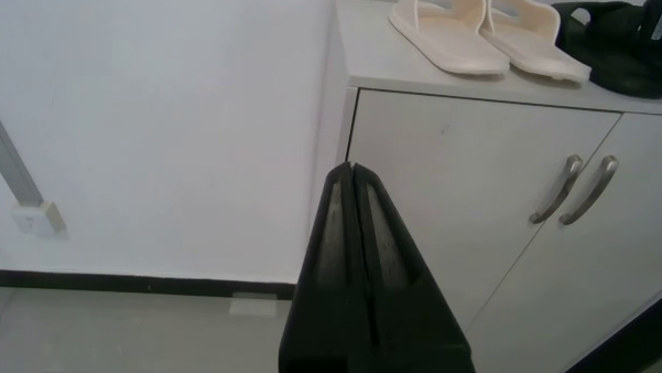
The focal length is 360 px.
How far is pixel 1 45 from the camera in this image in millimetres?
370

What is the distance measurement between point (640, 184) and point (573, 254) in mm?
83

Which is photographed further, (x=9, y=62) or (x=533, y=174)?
(x=9, y=62)

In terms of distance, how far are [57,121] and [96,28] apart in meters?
0.14

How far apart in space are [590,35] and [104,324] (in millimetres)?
753

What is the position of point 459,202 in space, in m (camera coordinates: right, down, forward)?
(0.100, 0.013, 0.279)

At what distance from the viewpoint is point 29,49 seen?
37.3cm

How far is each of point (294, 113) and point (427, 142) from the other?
0.23 meters

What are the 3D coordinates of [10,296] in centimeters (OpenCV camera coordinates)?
(-55.9, 19.1, 58.9)

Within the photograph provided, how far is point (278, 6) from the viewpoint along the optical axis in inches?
14.59

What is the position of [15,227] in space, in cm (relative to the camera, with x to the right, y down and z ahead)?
(-48.3, 6.3, 51.9)

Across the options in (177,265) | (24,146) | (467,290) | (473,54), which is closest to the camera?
(473,54)

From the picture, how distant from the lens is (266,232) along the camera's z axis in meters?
0.56

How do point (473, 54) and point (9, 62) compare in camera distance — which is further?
point (9, 62)

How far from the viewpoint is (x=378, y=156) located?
243mm

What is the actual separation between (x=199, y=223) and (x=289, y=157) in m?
0.19

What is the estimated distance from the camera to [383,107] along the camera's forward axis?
0.22 m

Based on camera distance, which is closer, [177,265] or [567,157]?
[567,157]

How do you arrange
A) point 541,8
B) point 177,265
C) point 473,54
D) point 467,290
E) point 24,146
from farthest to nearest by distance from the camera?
1. point 177,265
2. point 24,146
3. point 467,290
4. point 541,8
5. point 473,54

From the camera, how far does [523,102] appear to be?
0.748ft

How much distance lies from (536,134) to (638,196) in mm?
127

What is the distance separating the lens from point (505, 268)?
0.34 meters

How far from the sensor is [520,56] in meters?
0.23
